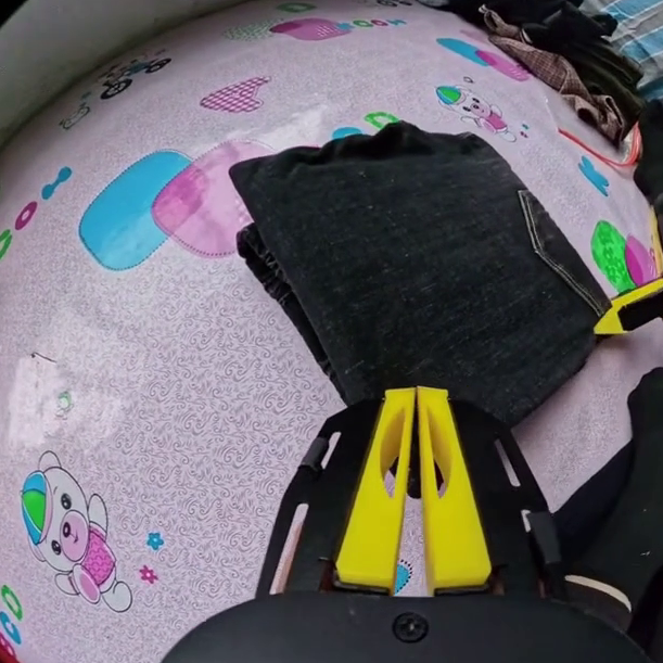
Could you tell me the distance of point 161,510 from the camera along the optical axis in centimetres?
23.1

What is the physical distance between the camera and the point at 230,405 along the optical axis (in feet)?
0.875

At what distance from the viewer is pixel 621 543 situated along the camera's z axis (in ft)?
0.568

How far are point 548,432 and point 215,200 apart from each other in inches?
18.40

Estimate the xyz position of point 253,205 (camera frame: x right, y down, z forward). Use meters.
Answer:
(-0.068, -0.105, 0.249)

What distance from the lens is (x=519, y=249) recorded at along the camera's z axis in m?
0.281

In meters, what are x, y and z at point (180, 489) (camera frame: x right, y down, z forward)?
(-0.144, 0.132, 0.239)

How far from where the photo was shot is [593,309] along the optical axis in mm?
268

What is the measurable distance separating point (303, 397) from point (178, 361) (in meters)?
0.124

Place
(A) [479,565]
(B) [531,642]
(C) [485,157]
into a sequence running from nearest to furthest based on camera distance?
(B) [531,642] → (A) [479,565] → (C) [485,157]

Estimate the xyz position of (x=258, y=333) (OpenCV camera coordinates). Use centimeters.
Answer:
(-6.9, 0.1, 29.0)

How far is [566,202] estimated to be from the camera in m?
0.408

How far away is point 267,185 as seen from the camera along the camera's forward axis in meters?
0.256

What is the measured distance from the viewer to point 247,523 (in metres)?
0.233

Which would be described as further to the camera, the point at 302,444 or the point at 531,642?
the point at 302,444

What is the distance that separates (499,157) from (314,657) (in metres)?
0.486

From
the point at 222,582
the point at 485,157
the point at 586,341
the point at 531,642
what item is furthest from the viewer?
the point at 485,157

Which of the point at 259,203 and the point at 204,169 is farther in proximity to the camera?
the point at 204,169

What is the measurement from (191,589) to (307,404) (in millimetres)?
214

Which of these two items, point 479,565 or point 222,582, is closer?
point 479,565

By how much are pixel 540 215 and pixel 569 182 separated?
26.2cm

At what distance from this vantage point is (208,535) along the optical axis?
0.227m

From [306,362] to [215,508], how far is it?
0.514ft
